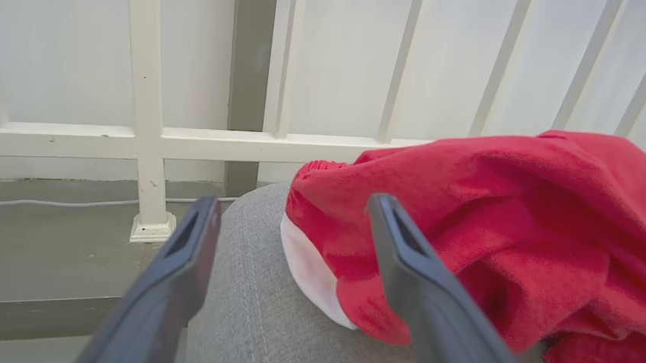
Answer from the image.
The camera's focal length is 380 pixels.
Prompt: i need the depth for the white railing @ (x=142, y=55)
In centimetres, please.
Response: 47.1 centimetres

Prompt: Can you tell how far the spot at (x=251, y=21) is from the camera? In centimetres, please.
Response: 66.9 centimetres

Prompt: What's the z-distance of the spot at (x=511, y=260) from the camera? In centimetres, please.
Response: 12.9 centimetres

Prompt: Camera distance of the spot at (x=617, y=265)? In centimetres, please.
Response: 13.3 centimetres

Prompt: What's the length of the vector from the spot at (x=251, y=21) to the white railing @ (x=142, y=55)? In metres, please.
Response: 0.258 metres

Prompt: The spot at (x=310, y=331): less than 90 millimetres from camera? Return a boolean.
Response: false

